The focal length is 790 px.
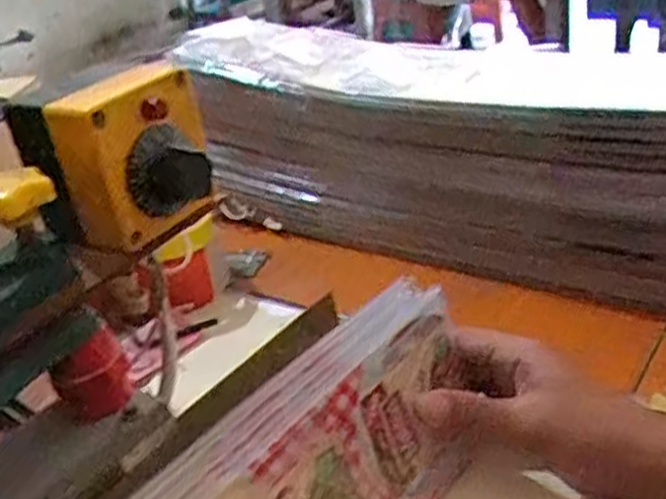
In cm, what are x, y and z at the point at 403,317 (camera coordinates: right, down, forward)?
(4.0, 3.8, 44.9)

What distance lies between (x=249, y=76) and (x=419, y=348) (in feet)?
1.46

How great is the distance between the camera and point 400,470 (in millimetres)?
457

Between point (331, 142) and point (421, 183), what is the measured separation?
0.350ft

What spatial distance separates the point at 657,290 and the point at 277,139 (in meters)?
0.40

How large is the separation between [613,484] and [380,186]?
1.218 ft

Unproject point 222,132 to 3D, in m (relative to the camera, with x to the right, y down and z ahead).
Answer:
(-0.118, -0.125, 0.852)

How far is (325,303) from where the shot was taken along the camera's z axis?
565 millimetres

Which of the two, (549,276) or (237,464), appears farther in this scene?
(549,276)

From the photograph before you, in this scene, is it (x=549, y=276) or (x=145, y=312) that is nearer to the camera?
(x=145, y=312)

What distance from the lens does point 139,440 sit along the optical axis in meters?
0.40

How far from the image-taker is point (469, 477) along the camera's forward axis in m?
0.47

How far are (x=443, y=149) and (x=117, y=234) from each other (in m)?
0.34

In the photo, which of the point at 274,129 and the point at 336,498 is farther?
the point at 274,129

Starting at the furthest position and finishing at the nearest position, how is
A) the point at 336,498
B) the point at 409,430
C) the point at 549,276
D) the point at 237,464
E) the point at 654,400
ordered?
the point at 549,276 → the point at 654,400 → the point at 409,430 → the point at 336,498 → the point at 237,464

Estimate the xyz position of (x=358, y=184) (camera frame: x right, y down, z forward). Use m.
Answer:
(0.025, -0.062, 0.765)

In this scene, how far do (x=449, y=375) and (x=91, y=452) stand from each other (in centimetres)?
21.2

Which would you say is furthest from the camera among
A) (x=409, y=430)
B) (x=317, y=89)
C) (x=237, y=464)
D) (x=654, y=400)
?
(x=317, y=89)

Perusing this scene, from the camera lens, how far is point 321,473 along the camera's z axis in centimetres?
40.6

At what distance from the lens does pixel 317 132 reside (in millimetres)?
771

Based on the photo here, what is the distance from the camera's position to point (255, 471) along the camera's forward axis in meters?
0.37

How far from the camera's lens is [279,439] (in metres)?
0.38

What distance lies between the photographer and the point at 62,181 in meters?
0.40
